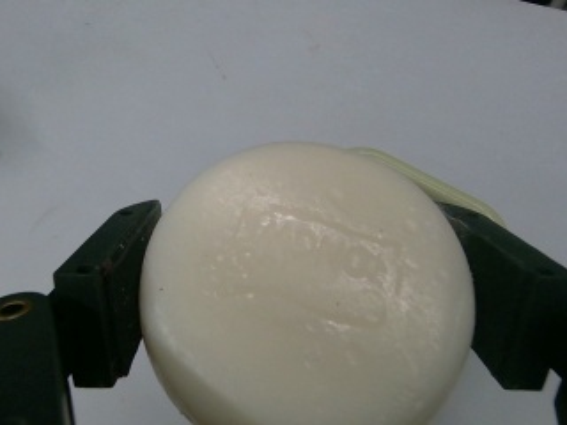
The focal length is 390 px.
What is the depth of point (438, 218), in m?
0.075
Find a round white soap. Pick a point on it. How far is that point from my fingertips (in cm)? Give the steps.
Where the fingertips would meet: pixel (292, 234), depth ~ 11.2 cm
Round white soap: pixel (307, 289), depth ~ 6.7 cm
Forward = object depth - fingertip depth = 6.7 - 11.2 = -4.5 cm
Right of the fingertips ~ -0.1 cm
Down from the fingertips ~ 0.7 cm
Straight-line distance = sqrt(forward**2 + right**2 + down**2) = sqrt((-4.5)**2 + (-0.1)**2 + 0.7**2) = 4.6 cm
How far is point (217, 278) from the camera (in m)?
0.070
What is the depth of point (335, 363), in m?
0.062
